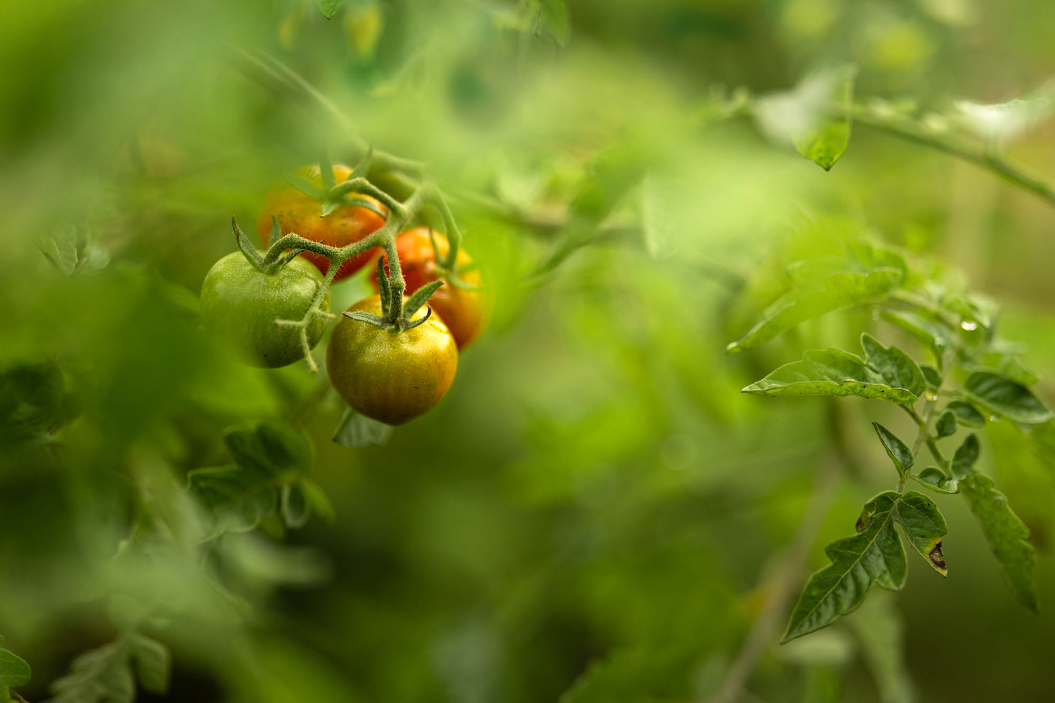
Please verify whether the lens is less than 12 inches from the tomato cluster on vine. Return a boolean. True
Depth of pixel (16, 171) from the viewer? About 8.7 inches
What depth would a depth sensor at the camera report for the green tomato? About 9.0 inches
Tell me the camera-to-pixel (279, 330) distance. About 9.0 inches
